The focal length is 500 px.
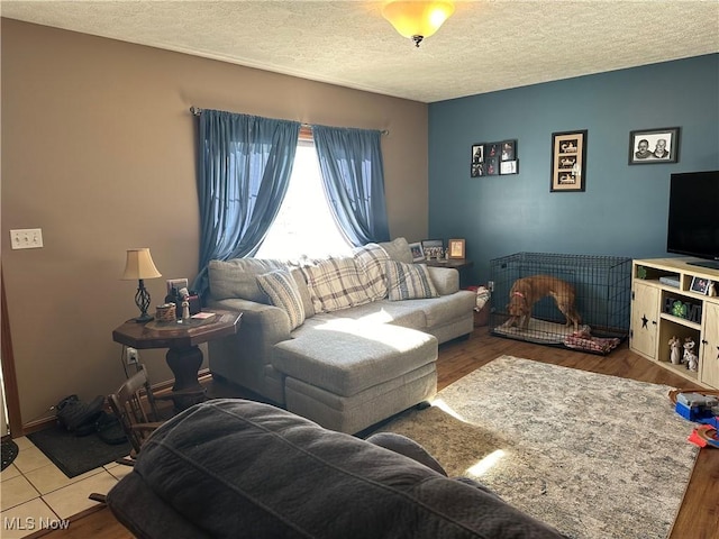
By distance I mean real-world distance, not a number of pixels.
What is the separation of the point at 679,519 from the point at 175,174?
3.53m

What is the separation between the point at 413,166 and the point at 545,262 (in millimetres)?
1794

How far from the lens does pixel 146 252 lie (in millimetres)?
3109

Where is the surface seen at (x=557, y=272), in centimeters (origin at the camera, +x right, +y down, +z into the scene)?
(199, 3, 506)

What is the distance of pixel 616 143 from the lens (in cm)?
458

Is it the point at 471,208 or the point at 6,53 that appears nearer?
the point at 6,53

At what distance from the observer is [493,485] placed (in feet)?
7.81

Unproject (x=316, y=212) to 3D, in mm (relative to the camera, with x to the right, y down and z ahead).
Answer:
(-413, -542, 4816)

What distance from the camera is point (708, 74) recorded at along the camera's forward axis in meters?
4.05

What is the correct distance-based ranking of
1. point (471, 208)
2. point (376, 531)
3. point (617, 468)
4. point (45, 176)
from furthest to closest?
point (471, 208) > point (45, 176) > point (617, 468) > point (376, 531)

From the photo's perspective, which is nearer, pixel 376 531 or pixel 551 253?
pixel 376 531

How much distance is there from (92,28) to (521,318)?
4195mm

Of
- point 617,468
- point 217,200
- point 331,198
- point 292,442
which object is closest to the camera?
point 292,442

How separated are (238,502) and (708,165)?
468 centimetres

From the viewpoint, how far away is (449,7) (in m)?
2.66

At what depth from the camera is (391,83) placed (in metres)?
4.77

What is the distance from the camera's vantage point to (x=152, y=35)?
321cm

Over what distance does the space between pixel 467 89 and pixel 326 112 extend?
4.99 feet

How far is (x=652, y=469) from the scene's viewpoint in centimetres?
248

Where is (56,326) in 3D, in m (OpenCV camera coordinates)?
(-1.88, 0.35, 3.13)

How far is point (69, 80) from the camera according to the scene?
3.08 metres

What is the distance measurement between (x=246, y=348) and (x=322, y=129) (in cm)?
220

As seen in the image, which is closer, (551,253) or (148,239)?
(148,239)
